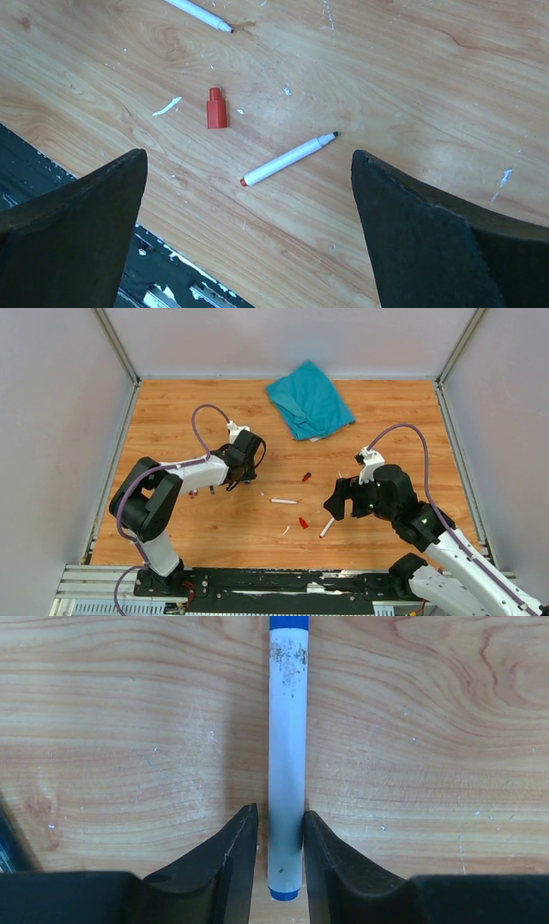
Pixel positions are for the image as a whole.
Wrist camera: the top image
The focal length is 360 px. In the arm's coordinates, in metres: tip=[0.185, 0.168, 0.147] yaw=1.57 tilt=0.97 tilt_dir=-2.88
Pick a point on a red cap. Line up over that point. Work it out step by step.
Red cap: at (216, 108)
Spot straight below the gripper: (302, 145)
Error right in the picture ≈ -0.070 m
Error up in the picture ≈ 0.029 m
Picture right, in the arm's axes = (cos(yaw), sin(yaw)) = (cos(1.57), sin(1.57)) = (0.001, 1.000)
Picture up, in the arm's axes = (-sin(yaw), cos(yaw)) = (-1.000, 0.001)
Move = error right × picture right + error up × picture up = -0.070 × (0.001, 1.000) + 0.029 × (-1.000, 0.001) = (-0.029, -0.070) m
Target = tip + move = (0.185, 0.168) + (-0.029, -0.070) = (0.156, 0.098) m
Length of the move = √((-0.029)² + (-0.070)²) = 0.076 m
Already lined up (within 0.02 m)? 0.076 ≥ 0.02, so no
